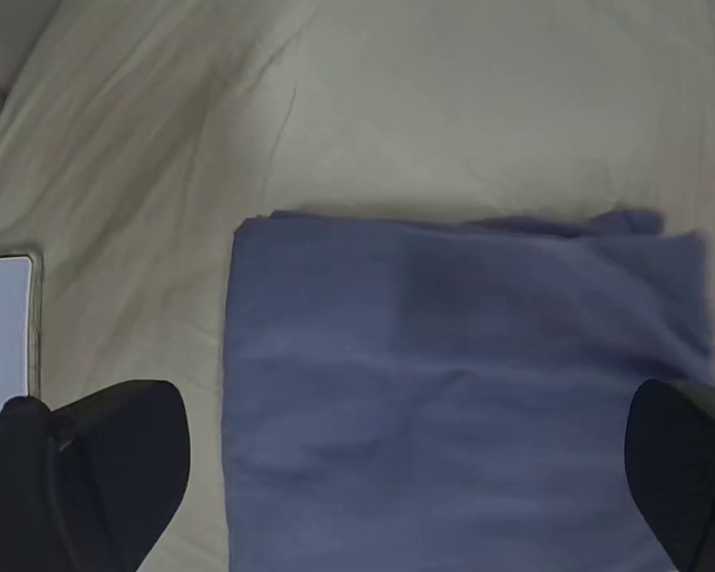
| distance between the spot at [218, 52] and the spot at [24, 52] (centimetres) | 16.2 |
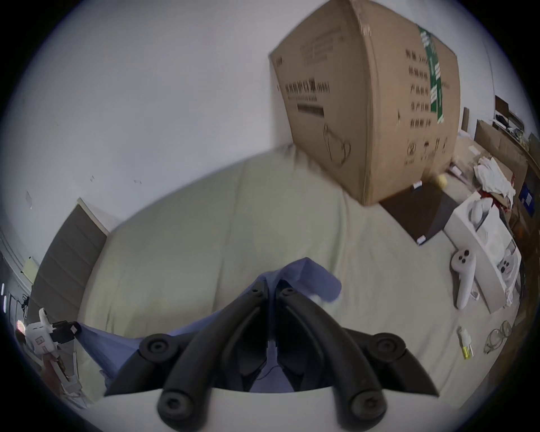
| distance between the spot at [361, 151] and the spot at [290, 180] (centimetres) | 26.8 |
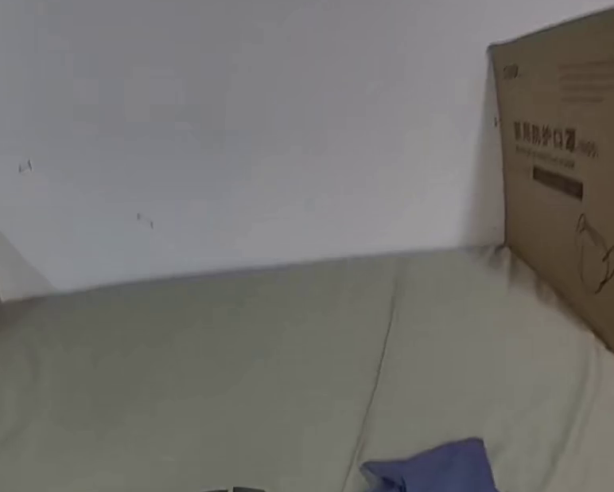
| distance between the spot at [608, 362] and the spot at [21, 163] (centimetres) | 141.1 |
